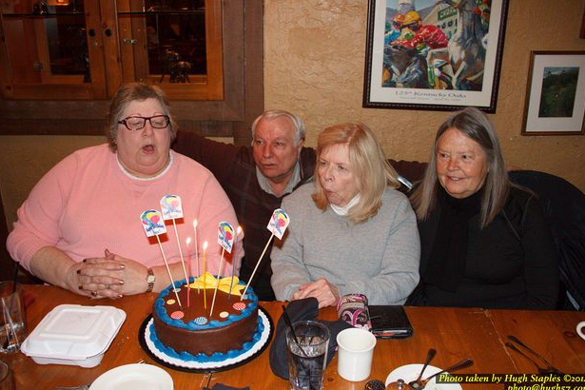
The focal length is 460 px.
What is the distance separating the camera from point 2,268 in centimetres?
345

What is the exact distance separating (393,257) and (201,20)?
1960mm

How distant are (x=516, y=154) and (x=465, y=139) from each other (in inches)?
46.2

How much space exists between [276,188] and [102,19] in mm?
1611

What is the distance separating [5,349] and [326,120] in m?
2.13

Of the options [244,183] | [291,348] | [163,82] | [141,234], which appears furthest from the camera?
[163,82]

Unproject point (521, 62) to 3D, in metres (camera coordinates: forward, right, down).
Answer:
(2.77, 1.38, -0.80)

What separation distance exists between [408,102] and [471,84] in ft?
1.26

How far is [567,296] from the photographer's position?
2.21 meters

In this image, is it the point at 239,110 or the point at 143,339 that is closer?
the point at 143,339

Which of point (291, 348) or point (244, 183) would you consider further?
point (244, 183)

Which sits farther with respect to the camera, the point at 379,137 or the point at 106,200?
the point at 379,137

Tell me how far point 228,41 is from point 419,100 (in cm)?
124

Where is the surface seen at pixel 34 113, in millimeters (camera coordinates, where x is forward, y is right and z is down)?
(3095, -1743, -550)

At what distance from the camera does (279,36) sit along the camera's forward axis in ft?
9.27

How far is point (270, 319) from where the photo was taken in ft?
5.05

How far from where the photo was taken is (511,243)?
202 cm

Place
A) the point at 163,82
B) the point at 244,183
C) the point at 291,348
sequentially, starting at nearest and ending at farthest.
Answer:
the point at 291,348 < the point at 244,183 < the point at 163,82

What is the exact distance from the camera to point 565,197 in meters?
2.15

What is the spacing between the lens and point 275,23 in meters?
2.81

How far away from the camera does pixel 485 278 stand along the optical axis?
2.05 meters

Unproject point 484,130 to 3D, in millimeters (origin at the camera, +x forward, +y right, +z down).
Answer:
(1993, 834, -279)

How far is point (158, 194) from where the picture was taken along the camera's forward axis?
6.77 feet
